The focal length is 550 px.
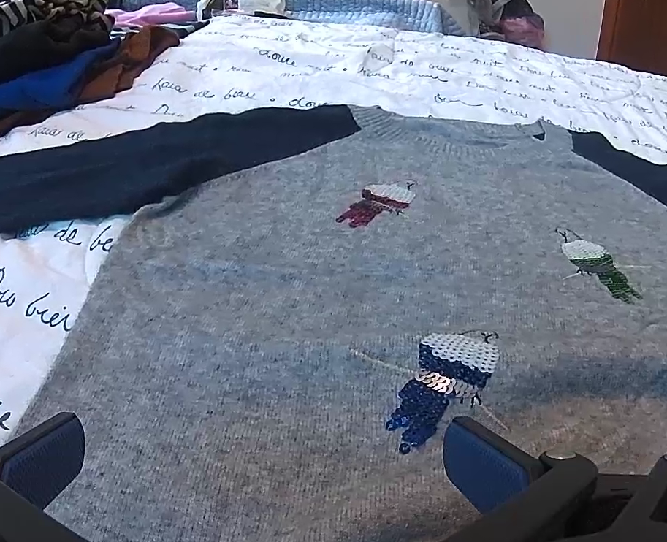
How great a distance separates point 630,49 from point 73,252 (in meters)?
2.709

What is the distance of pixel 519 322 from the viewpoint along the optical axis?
269mm

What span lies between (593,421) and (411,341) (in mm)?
91

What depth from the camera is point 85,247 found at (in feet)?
1.020

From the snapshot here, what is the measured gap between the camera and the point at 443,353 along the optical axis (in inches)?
9.23

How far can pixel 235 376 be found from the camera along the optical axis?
22.8 centimetres

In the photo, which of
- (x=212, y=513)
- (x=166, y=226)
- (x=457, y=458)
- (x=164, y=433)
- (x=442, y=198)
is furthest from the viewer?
(x=442, y=198)

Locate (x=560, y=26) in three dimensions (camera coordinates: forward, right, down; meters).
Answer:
(2.266, 1.119, -1.164)

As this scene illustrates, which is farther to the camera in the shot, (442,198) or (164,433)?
(442,198)

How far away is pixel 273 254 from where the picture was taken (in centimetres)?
30.9

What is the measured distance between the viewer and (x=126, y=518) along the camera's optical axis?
168mm

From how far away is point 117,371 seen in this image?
8.79 inches

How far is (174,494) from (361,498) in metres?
0.068

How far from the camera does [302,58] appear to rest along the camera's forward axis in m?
0.632

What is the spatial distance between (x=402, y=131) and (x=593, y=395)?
0.288 metres

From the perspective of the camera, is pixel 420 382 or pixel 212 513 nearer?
pixel 212 513

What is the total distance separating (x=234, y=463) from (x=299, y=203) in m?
0.201

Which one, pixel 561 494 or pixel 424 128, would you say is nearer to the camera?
pixel 561 494

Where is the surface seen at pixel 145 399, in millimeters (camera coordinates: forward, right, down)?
(214, -78, 54)

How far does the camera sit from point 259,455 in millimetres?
197

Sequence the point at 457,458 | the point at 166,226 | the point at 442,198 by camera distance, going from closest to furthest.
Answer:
the point at 457,458, the point at 166,226, the point at 442,198

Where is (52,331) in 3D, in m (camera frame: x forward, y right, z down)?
(0.249, -0.141, 0.030)

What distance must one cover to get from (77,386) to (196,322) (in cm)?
6.5
